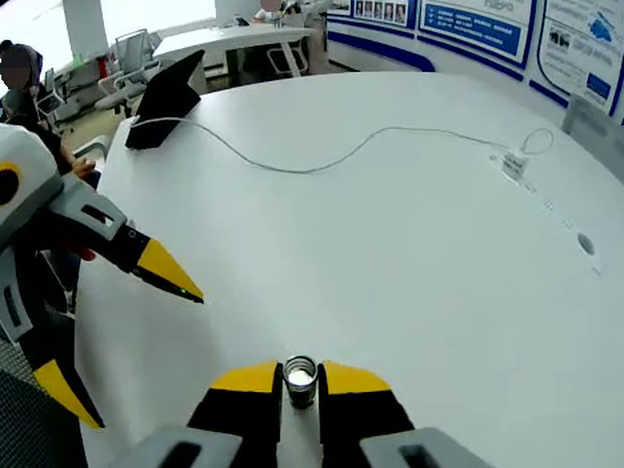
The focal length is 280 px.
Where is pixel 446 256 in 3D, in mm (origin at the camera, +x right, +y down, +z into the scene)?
(128, 22, 248)

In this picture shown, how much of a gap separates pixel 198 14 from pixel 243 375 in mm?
4323

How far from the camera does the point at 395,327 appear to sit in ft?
0.658

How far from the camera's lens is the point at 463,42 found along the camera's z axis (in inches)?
66.84

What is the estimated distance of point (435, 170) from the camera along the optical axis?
1.146 feet

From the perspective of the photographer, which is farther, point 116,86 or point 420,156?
point 116,86

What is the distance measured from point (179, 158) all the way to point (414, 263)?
337mm

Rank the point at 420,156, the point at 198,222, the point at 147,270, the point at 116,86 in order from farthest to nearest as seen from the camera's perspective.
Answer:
the point at 116,86, the point at 420,156, the point at 198,222, the point at 147,270

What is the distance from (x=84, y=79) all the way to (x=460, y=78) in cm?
419.3

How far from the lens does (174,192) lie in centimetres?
30.9

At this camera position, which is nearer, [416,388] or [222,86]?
[416,388]

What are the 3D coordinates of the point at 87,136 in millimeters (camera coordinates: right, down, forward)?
(-2336, -1016, 2113)

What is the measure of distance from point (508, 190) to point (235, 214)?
36.8cm

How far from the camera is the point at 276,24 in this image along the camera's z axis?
1.887 m

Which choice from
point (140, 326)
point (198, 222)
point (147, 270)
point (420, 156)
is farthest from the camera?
point (420, 156)

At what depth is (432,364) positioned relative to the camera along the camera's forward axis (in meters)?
0.178

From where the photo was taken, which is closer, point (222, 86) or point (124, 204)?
point (124, 204)

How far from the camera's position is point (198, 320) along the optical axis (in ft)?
0.655

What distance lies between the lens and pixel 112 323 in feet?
0.619

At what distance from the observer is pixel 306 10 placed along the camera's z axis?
68.03 inches

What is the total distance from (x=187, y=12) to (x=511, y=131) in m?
4.104

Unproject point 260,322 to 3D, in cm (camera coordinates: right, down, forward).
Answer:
(-3.8, 6.7, 20.3)

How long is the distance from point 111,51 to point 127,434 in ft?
13.967
